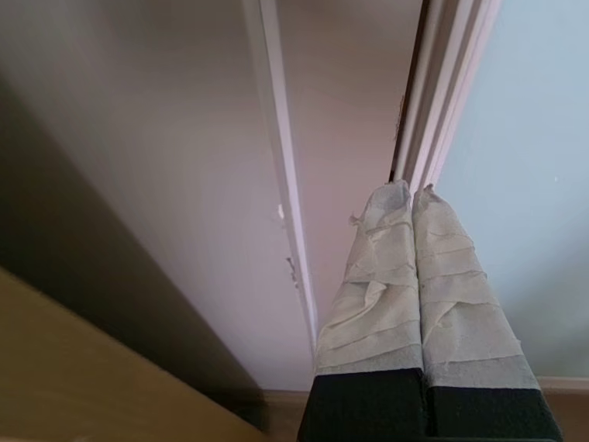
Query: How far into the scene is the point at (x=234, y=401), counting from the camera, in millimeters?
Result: around 879 mm
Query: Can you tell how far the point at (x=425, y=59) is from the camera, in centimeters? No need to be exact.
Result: around 22 cm
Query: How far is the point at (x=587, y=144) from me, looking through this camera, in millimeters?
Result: around 262 mm
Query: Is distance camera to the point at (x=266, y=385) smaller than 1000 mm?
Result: yes
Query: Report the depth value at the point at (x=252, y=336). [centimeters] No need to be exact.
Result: around 60 cm
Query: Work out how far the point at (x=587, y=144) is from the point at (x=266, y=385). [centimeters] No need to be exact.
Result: around 69 cm
